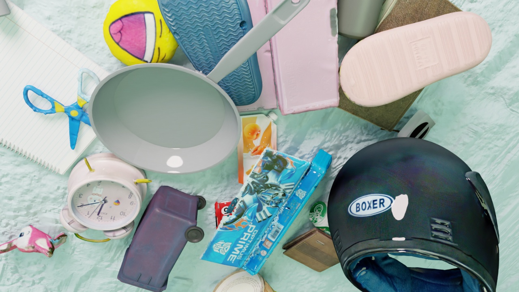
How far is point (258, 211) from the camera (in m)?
0.592
